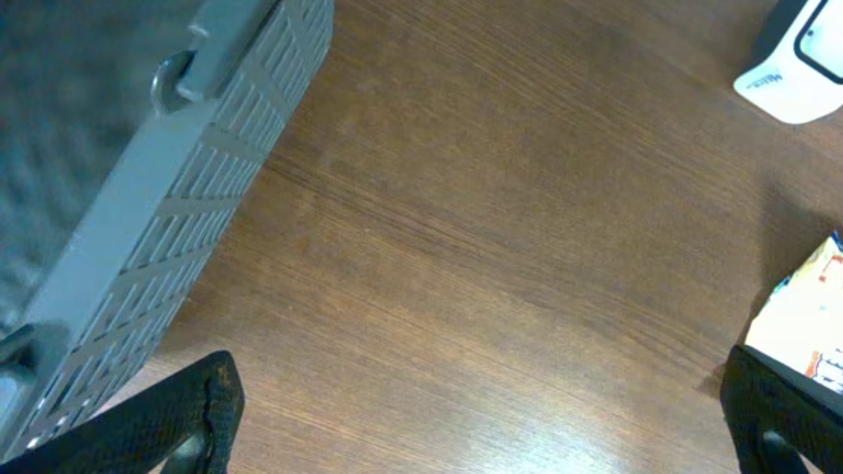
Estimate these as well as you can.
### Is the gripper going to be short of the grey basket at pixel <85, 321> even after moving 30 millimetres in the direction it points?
Yes.

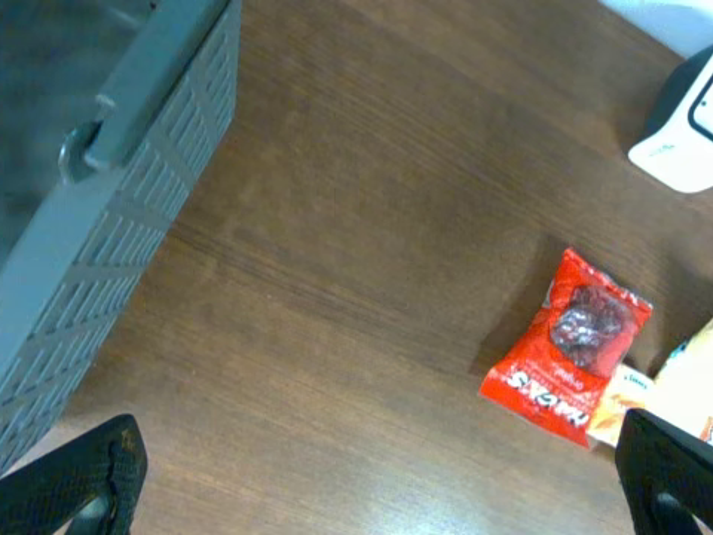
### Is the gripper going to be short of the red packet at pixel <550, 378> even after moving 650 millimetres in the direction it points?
No.

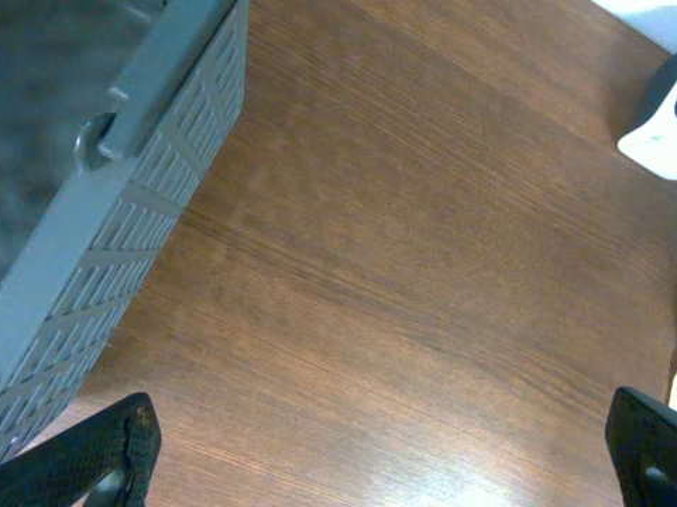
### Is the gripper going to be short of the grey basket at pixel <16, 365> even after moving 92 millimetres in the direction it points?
No.

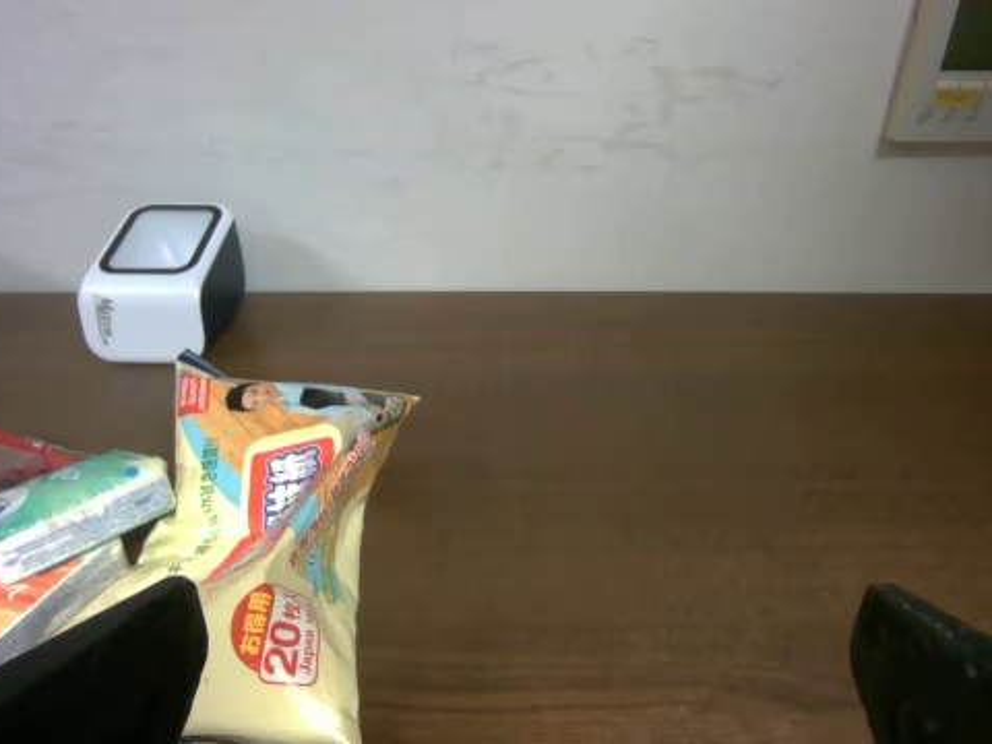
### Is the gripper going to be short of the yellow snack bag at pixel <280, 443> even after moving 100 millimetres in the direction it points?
Yes.

